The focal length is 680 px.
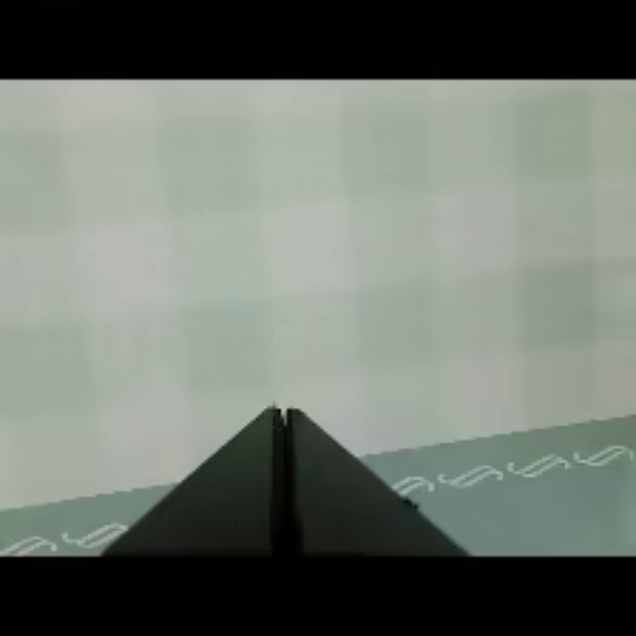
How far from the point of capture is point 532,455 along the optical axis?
331 mm

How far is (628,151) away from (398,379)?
0.496ft

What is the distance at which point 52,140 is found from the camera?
11.05 inches

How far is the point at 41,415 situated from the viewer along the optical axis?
0.293 meters

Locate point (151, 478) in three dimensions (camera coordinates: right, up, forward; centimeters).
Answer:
(-6.5, -6.7, 30.5)

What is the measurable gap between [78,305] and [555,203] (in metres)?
0.220

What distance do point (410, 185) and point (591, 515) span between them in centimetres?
18.7

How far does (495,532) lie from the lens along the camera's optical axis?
0.333m

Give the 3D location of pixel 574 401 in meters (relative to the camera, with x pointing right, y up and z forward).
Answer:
(0.135, -0.035, 0.331)

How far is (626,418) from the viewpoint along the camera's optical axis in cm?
33.6

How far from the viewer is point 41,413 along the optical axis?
293mm

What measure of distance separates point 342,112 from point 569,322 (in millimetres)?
146

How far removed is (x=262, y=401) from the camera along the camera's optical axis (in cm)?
30.9

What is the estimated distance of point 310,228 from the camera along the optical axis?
30.1 centimetres

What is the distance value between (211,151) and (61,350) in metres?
0.107

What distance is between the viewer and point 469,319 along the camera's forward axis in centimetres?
31.8

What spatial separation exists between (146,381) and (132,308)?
0.033 m

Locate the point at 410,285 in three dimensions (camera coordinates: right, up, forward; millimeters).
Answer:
(52, 20, 312)
